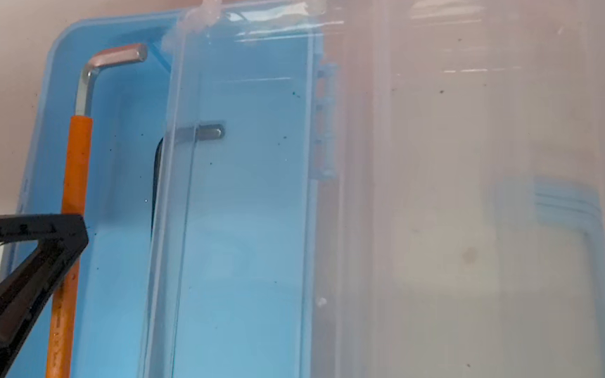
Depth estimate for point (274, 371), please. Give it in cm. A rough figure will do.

26 cm

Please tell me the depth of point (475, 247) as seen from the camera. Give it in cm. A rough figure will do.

27 cm

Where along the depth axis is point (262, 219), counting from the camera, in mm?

281 mm

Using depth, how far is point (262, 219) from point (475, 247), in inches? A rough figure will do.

4 in

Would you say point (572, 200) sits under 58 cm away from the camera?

yep

